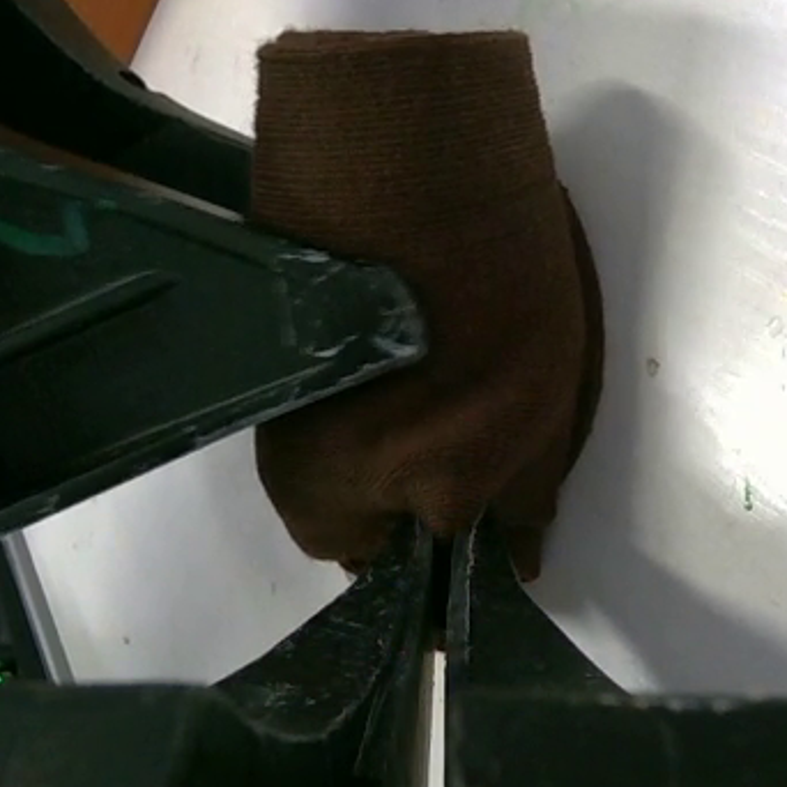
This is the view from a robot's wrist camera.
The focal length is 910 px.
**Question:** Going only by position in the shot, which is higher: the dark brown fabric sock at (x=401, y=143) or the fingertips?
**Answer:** The dark brown fabric sock at (x=401, y=143) is higher in the shot.

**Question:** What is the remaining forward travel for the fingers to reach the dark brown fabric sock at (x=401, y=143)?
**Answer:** Still 2.0 cm.

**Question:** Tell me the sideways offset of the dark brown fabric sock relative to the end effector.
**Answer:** 0.5 cm to the left.

